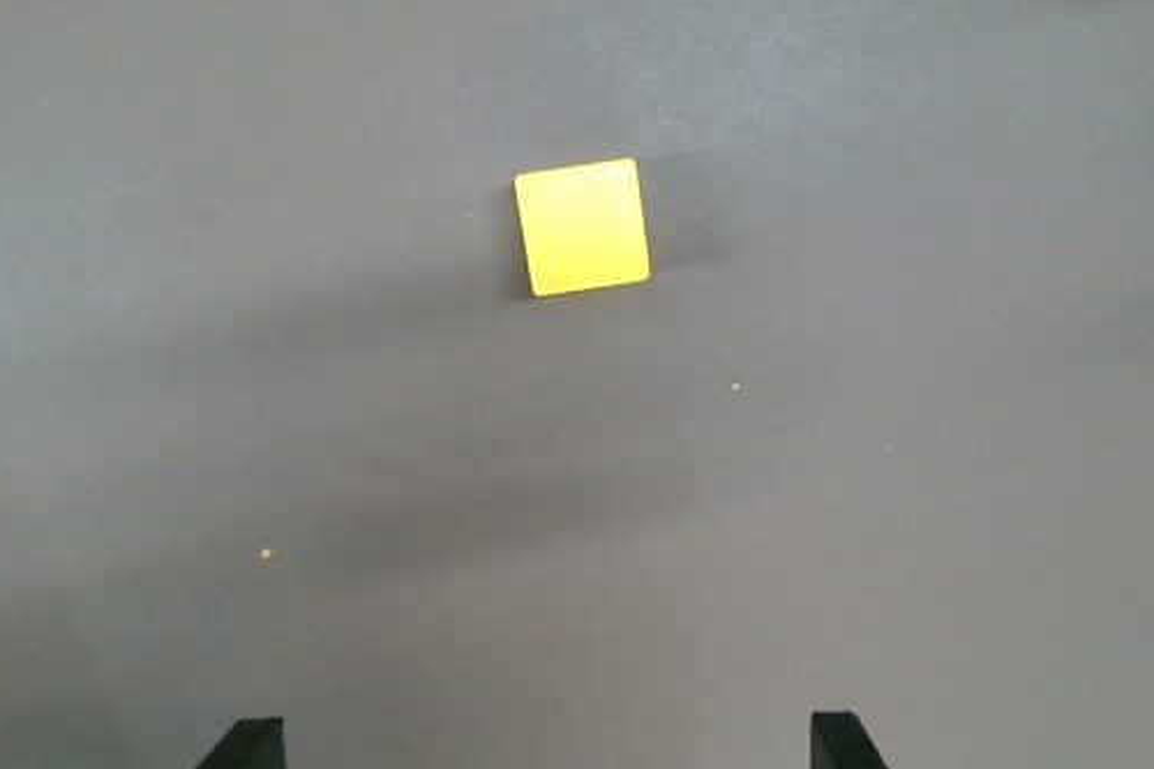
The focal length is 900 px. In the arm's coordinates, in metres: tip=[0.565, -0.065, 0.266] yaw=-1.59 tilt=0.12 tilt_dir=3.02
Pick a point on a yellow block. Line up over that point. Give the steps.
Yellow block: pixel (585, 234)
Going straight down, the gripper lands at: (586, 399)
Gap right in the picture ≈ 0.001 m
Gap up in the picture ≈ 0.079 m
Picture right, in the arm's axes = (cos(yaw), sin(yaw)) = (cos(-1.59), sin(-1.59)) = (-0.019, -1.000)
Picture up, in the arm's axes = (-sin(yaw), cos(yaw)) = (1.000, -0.019)
Move = gap right · picture right + gap up · picture up = 0.001 · (-0.019, -1.000) + 0.079 · (1.000, -0.019) = (0.079, -0.003) m
Goal = tip + move = (0.565, -0.065) + (0.079, -0.003) = (0.644, -0.068) m
Distance to move = √(0.079² + (-0.003)²) = 0.079 m
Lined up before moving (within 0.02 m)? 0.079 ≥ 0.02, so no
